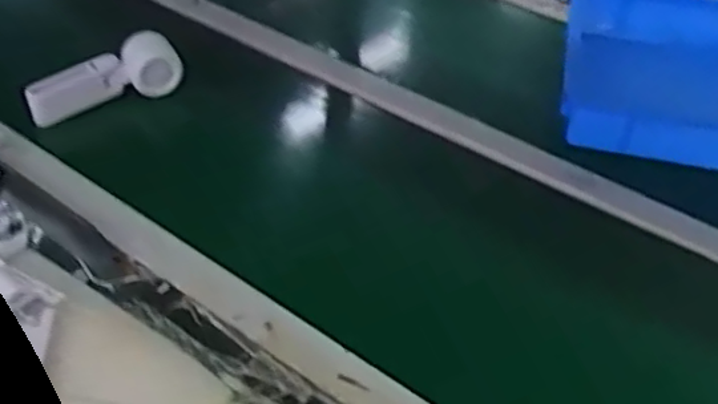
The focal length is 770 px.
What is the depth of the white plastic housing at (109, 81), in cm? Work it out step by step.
Opposite edges: (28, 104), (178, 54)
Physical span ≈ 17.3 cm
Span in the image = sqrt((178 - 28)^2 + (104 - 54)^2) = 158 px
Depth = focal length * physical span / span in the image = 770 * 17.3 / 158 = 84.3 cm
